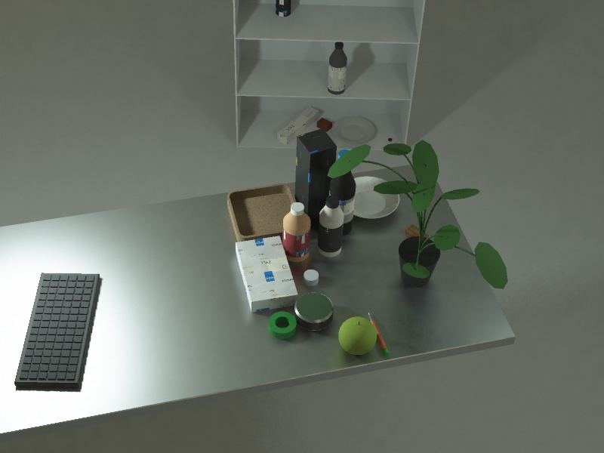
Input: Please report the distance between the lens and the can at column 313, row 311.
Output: From where the picture was taken, the can at column 313, row 311 is about 2.16 meters away.
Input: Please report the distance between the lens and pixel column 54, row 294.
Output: From where the picture was taken, pixel column 54, row 294 is about 2.20 meters away.
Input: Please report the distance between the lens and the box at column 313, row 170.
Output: From where the picture was taken, the box at column 313, row 170 is about 2.29 meters away.
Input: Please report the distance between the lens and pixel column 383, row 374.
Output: From where the picture was taken, pixel column 383, row 374 is about 3.06 meters away.
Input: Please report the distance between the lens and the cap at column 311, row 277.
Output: From where the picture was taken, the cap at column 311, row 277 is about 2.25 meters away.
